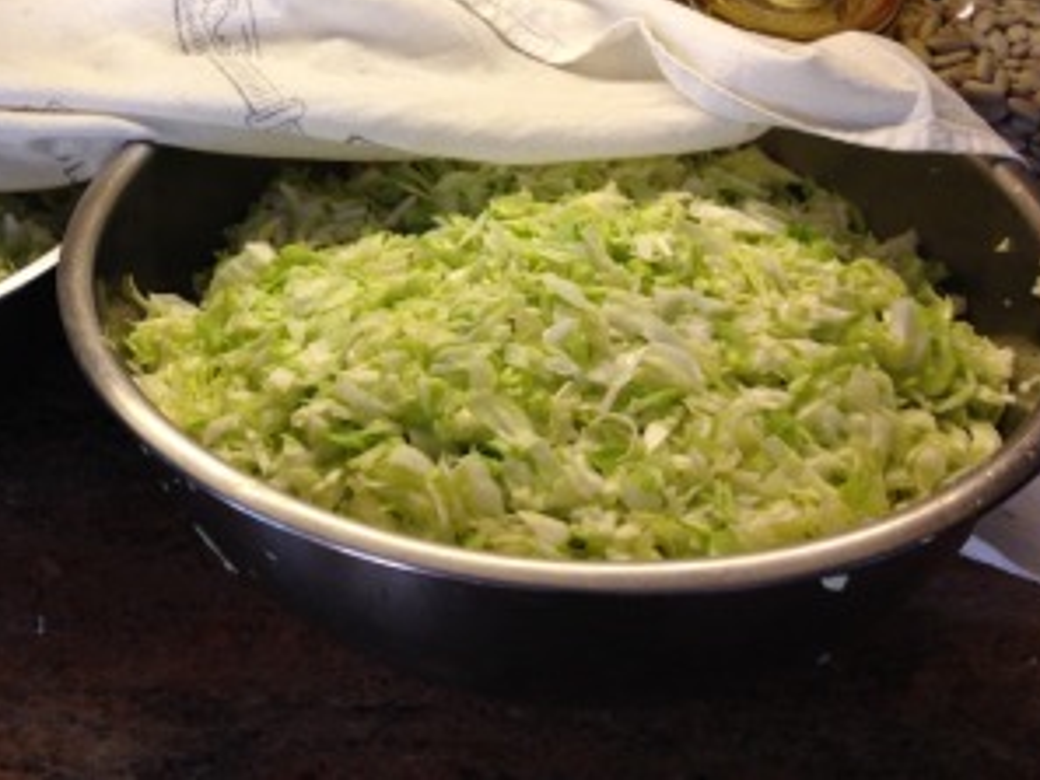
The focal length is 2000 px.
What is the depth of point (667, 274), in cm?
75.6
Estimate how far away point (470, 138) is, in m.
0.79
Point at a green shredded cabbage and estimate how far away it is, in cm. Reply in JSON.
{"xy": [576, 358], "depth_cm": 71.5}
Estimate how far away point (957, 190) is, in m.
0.78
